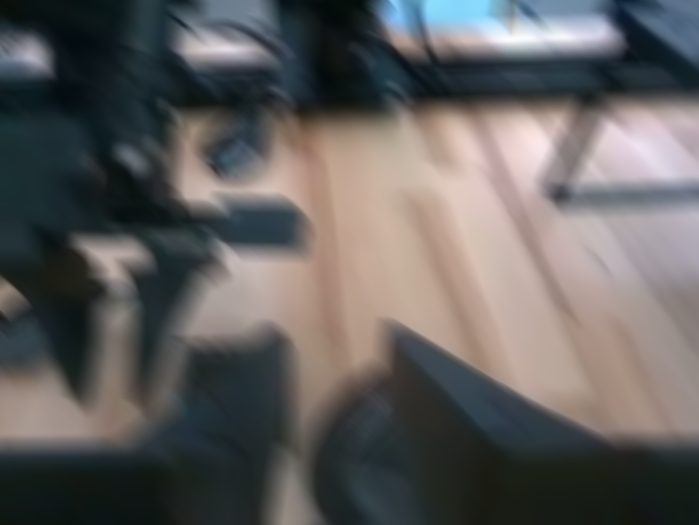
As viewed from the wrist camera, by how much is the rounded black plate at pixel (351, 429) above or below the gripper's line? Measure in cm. Down by 9.8 cm.
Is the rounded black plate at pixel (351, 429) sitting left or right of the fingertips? Right.
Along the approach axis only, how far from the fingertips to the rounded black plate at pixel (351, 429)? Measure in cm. 9.0 cm.
